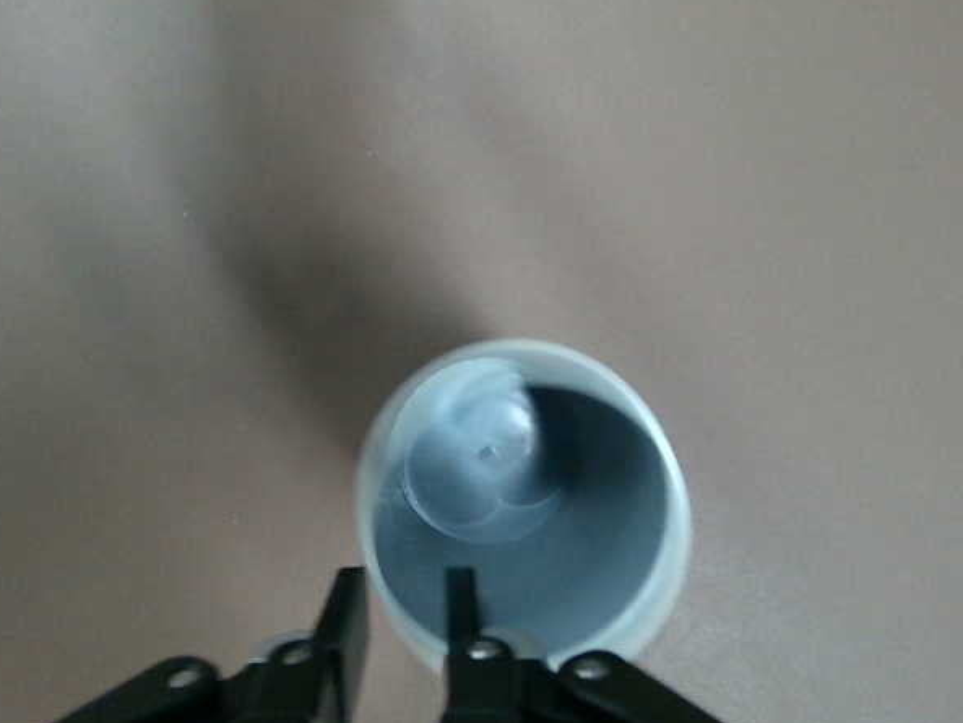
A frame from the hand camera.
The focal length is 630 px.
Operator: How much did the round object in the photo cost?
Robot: Can't tell from the photo.
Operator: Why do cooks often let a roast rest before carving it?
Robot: Resting helps the meat keep more of its juices when it is cut.
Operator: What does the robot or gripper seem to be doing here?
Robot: It seems to be gripping a cup by its rim, or about to, perhaps to pick it up or put it down.
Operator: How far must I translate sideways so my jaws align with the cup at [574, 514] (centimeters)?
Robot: 5.6 cm to the right
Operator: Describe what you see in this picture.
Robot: A pale bluish cup, seen from above, is on a plain greyish-brown surface, with two black gripper fingers at the bottom edge.
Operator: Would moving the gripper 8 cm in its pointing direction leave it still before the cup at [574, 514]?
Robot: No
